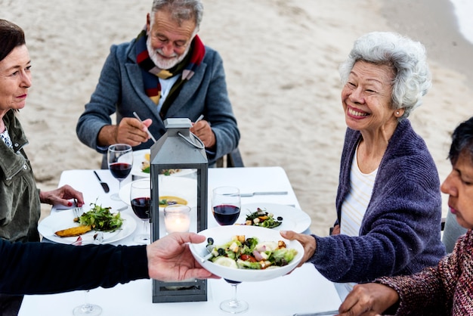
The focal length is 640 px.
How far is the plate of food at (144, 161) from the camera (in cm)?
300.0
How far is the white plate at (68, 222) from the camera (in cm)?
240.8
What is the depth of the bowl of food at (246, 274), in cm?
182.2
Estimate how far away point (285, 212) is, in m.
2.527
